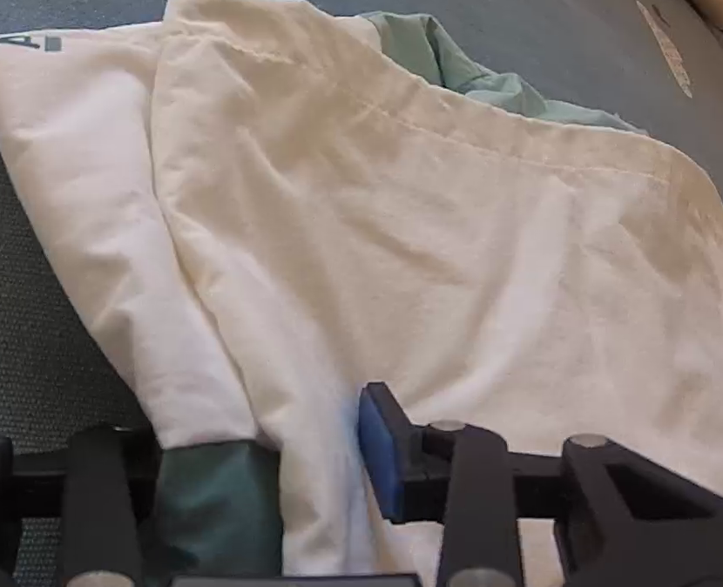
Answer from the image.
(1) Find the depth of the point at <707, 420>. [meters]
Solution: 0.242 m
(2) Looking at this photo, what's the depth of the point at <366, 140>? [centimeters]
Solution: 18.3 cm
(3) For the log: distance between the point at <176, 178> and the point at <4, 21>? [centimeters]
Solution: 9.2 cm
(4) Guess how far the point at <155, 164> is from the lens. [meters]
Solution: 0.133 m
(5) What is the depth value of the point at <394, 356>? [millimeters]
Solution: 160 mm
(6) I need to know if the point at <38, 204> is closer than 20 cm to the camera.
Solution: yes
